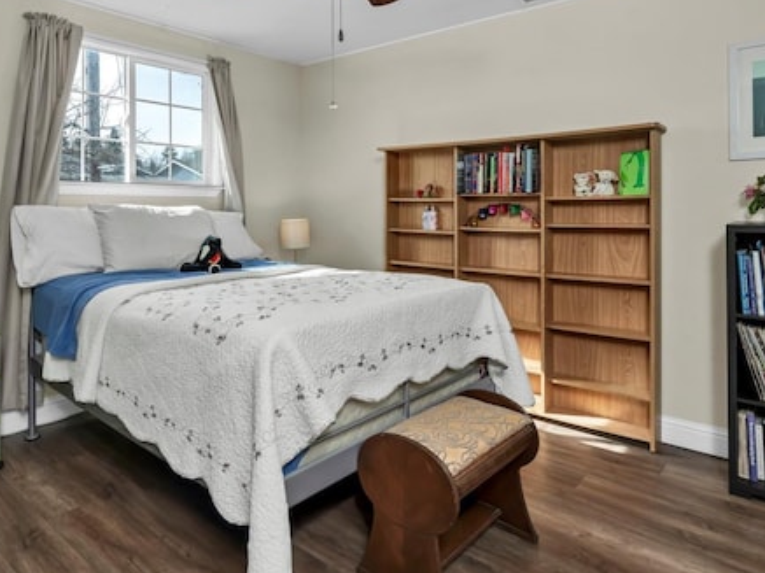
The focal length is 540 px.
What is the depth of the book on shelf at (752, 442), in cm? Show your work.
Edge pixels: (751, 413), (753, 479)
Physical size ~ 29.0 cm
Apparent size = sqrt((753 - 751)**2 + (479 - 413)**2) = 66 px
Depth = focal length * physical size / apparent size = 540 * 29.0 / 66 = 237.3 cm
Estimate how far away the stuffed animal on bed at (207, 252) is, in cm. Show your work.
Edge pixels: (180, 266), (241, 267)
Physical size ~ 35.9 cm
Apparent size = sqrt((241 - 180)**2 + (267 - 266)**2) = 61 px
Depth = focal length * physical size / apparent size = 540 * 35.9 / 61 = 317.8 cm
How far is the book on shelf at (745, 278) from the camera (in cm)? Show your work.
Edge pixels: (746, 249), (747, 315)
Physical size ~ 29.5 cm
Apparent size = sqrt((747 - 746)**2 + (315 - 249)**2) = 66 px
Depth = focal length * physical size / apparent size = 540 * 29.5 / 66 = 241.4 cm
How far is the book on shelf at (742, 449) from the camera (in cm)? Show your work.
Edge pixels: (742, 410), (743, 479)
Physical size ~ 30.1 cm
Apparent size = sqrt((743 - 742)**2 + (479 - 410)**2) = 69 px
Depth = focal length * physical size / apparent size = 540 * 30.1 / 69 = 235.6 cm
